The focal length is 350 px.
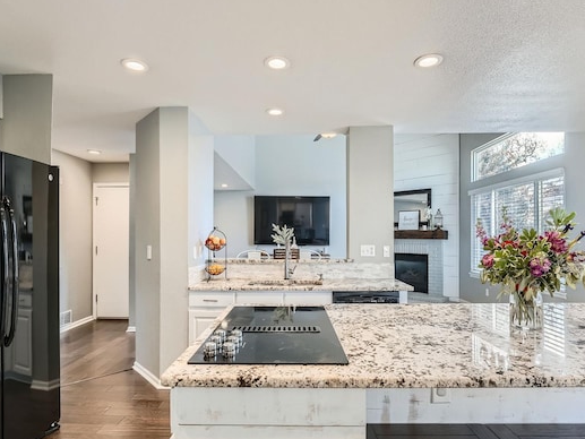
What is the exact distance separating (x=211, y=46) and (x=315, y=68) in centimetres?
68

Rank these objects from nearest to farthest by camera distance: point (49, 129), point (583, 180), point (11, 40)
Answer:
point (11, 40) → point (49, 129) → point (583, 180)

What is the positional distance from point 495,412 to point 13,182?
256 centimetres

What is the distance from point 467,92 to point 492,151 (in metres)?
3.90

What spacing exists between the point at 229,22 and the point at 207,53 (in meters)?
0.36

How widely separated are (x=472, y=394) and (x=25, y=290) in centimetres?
234

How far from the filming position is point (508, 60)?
2261 mm

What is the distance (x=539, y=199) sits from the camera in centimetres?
495

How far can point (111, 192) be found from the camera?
16.7 feet

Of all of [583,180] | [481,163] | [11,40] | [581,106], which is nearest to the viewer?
[11,40]

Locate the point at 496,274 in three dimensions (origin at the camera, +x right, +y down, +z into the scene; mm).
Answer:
(831, 227, 1422)

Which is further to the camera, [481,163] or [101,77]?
[481,163]

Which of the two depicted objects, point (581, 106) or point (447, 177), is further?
point (447, 177)

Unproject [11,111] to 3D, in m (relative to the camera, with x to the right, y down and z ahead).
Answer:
(-1.94, -0.74, 2.41)

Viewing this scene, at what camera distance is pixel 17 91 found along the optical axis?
2.40m

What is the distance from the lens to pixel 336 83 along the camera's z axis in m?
2.56

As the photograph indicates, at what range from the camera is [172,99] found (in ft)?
9.33

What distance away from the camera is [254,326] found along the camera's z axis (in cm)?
141

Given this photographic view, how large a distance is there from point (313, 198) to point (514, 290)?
6633 mm

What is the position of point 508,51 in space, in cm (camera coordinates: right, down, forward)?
(128, -99, 214)

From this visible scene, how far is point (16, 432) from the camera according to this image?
185cm

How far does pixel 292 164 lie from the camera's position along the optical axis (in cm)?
829

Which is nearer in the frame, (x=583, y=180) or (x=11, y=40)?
(x=11, y=40)
